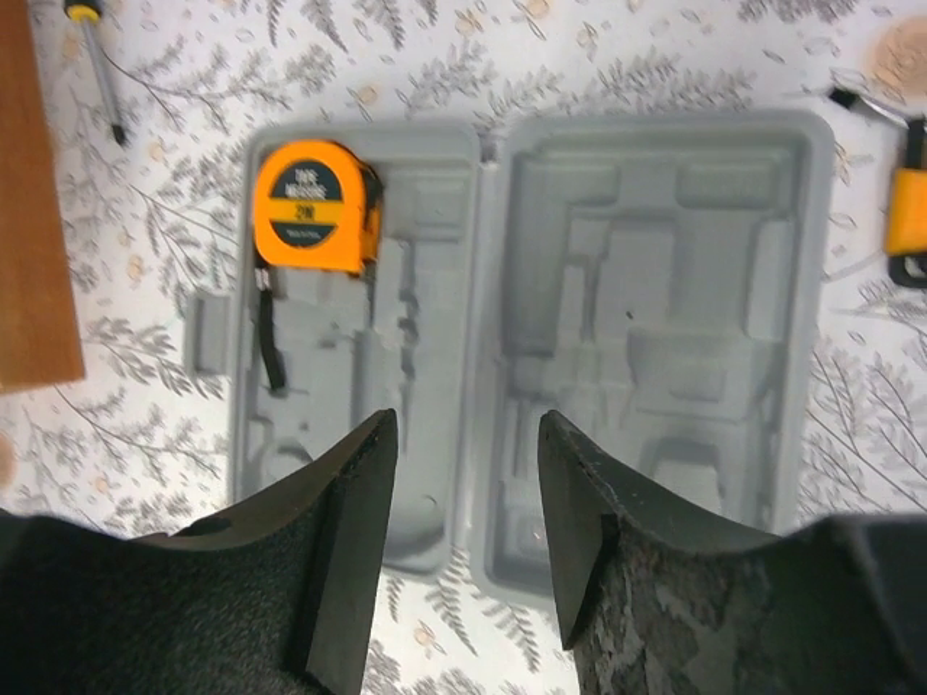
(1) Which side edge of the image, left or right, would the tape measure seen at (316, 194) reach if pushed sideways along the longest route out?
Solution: Right
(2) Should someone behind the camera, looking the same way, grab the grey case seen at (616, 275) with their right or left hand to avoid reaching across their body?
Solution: Right
